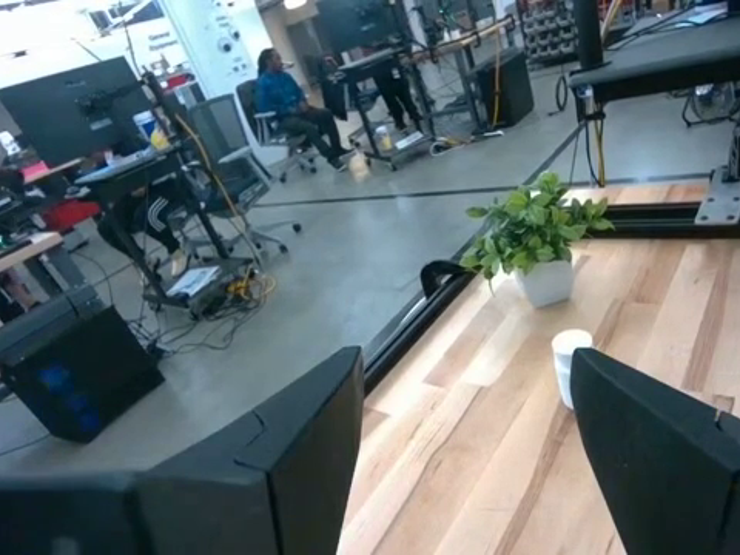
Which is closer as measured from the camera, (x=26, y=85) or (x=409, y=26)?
(x=26, y=85)

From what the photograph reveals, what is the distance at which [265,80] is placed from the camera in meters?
3.84

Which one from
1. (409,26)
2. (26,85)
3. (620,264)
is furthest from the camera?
(409,26)

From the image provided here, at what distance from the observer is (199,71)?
4600 mm

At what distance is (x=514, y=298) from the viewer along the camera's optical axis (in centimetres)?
66.3

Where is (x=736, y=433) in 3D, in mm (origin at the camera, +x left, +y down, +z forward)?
(-49, 21, 62)

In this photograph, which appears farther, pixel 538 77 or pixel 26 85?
pixel 538 77

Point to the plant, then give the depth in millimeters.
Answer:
(537, 239), 547 millimeters

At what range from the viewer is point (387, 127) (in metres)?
4.31

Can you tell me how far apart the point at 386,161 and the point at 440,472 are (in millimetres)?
4200

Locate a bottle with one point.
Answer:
(565,370)

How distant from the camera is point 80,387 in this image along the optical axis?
2.46m

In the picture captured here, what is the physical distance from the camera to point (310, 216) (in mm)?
4048

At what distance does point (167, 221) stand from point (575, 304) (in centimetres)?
301.9

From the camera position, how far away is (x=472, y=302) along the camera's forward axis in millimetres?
689

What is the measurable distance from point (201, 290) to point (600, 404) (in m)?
3.05

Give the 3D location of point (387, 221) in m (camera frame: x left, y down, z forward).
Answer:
(-0.129, -0.382, 3.413)

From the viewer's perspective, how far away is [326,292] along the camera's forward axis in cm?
279.1

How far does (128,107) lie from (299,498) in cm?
306.2
